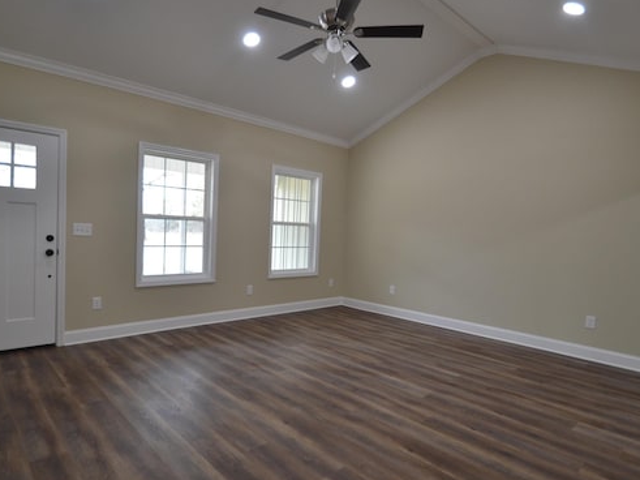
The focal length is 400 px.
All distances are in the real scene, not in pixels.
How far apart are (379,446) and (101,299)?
11.2 feet

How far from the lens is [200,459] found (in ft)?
7.05

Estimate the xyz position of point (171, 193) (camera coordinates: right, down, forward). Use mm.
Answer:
(-1833, -566, 4879)

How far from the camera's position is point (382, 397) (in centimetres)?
307

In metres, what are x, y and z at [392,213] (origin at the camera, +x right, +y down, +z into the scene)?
(1.12, -0.41, 6.12)

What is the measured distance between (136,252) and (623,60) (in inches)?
216

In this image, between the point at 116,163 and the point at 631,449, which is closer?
the point at 631,449

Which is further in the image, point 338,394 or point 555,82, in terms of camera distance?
point 555,82

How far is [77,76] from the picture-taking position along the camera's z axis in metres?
4.03

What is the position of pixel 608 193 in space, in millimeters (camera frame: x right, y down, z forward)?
(2993, -478, 4161)

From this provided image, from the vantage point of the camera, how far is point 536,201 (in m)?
4.66

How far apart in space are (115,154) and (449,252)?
428 centimetres

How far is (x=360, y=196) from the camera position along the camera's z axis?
6644mm

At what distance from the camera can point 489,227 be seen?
5044 millimetres

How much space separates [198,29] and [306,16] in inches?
42.3

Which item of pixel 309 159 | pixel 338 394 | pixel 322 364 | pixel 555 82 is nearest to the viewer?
pixel 338 394

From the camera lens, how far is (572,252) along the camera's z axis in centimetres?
437

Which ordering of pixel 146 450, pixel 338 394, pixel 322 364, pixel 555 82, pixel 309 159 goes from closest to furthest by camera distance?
1. pixel 146 450
2. pixel 338 394
3. pixel 322 364
4. pixel 555 82
5. pixel 309 159

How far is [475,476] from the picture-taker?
2087 mm

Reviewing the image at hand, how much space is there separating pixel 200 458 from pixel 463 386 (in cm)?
222

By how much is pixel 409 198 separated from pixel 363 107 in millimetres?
1495

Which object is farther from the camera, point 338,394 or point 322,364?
point 322,364

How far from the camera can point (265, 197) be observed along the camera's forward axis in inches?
224
